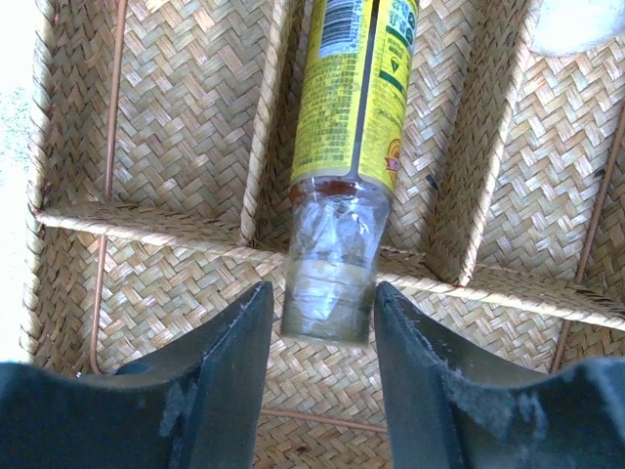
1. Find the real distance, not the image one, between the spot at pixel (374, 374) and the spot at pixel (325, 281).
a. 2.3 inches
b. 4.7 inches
b
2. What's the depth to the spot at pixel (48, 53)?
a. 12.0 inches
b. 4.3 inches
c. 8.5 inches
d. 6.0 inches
d
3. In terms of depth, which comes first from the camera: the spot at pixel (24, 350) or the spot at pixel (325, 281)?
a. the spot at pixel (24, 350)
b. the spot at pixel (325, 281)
b
